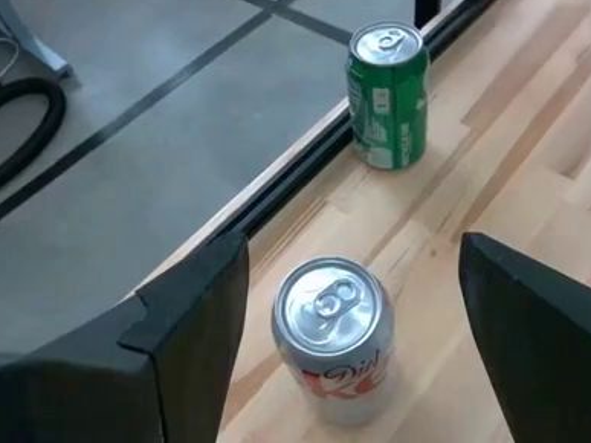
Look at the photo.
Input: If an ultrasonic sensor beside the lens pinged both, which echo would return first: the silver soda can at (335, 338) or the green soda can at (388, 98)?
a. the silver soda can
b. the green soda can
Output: a.
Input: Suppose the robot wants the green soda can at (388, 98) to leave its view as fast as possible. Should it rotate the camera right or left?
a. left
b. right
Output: a.
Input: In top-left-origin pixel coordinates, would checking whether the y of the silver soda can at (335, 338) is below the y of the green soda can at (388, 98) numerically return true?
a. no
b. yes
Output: a.
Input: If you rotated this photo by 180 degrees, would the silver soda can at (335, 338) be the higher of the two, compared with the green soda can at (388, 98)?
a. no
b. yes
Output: b.
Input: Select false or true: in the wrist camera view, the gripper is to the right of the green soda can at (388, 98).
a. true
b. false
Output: b.
